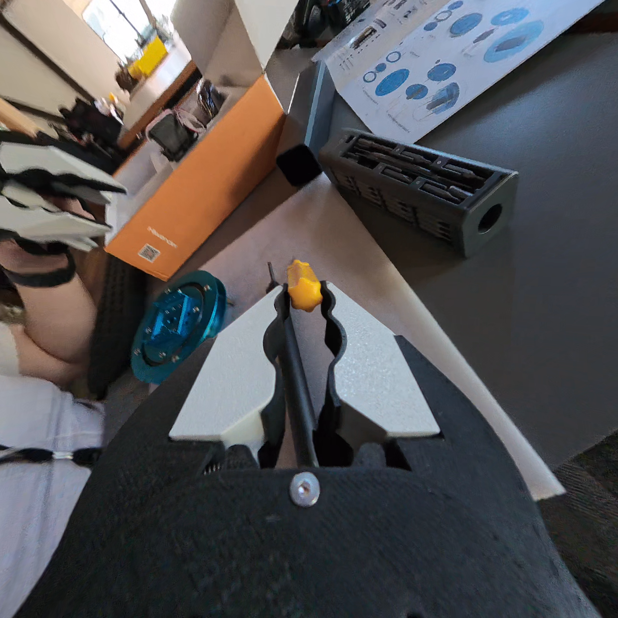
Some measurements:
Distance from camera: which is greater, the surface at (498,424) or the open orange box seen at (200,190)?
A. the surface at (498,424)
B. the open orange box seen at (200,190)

B. the open orange box seen at (200,190)

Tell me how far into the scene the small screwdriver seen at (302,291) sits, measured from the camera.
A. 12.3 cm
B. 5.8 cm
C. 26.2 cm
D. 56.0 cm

A. 12.3 cm

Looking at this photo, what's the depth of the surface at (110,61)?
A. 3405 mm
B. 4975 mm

B. 4975 mm

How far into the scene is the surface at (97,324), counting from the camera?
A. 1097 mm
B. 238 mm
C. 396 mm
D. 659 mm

C. 396 mm

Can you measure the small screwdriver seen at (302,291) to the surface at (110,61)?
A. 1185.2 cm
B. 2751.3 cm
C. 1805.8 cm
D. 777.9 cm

D. 777.9 cm

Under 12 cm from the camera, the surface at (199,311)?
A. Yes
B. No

B. No

